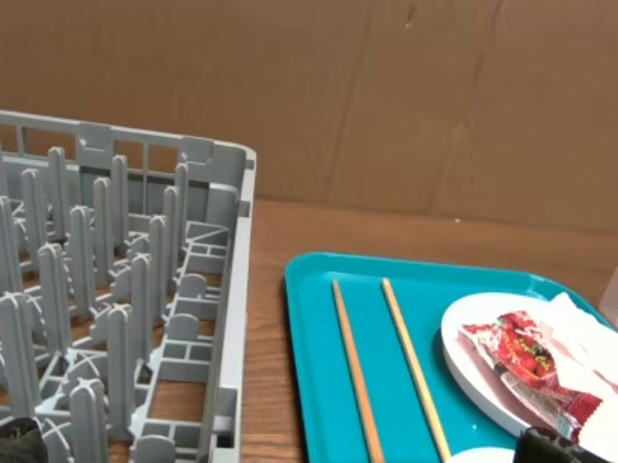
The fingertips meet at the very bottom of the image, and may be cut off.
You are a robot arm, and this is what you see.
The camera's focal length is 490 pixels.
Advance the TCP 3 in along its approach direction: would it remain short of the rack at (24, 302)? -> yep
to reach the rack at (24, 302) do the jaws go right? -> nope
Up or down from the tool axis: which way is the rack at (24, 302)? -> down
